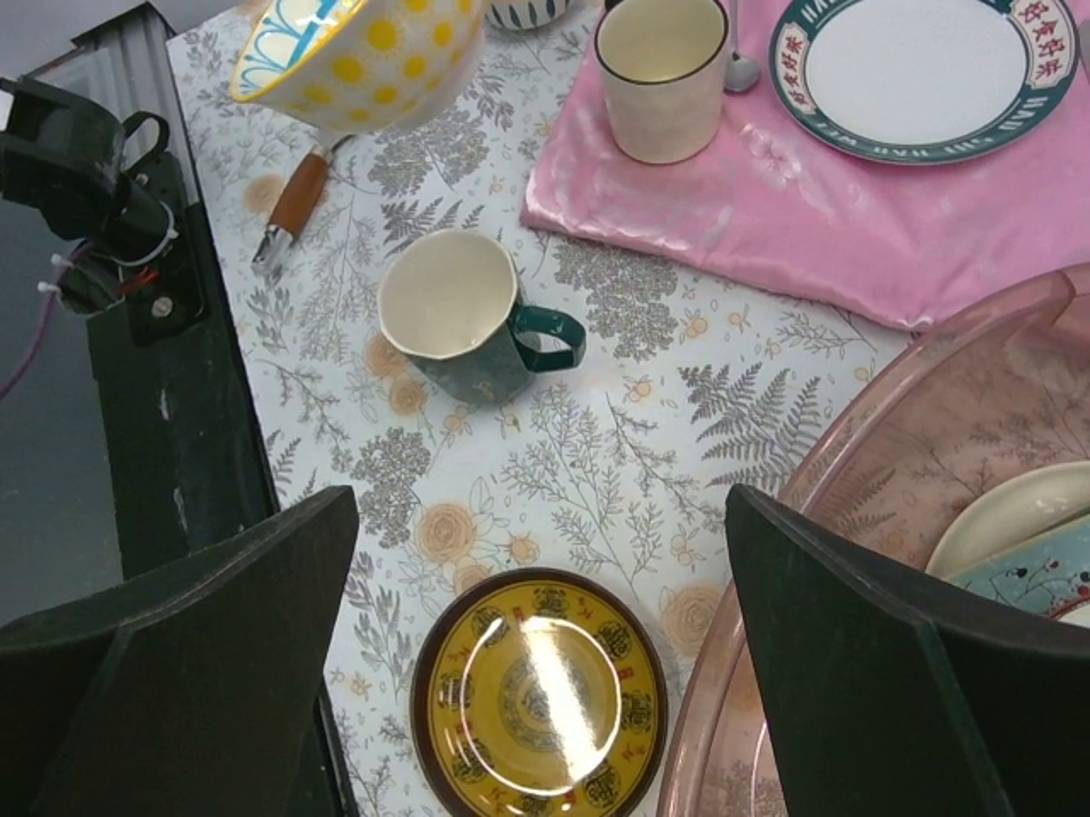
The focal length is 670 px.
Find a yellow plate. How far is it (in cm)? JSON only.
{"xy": [539, 688], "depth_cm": 39.3}
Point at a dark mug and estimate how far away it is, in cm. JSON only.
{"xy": [452, 310], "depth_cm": 38.2}
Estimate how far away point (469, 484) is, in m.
0.455
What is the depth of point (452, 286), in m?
0.388
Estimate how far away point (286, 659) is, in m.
0.109
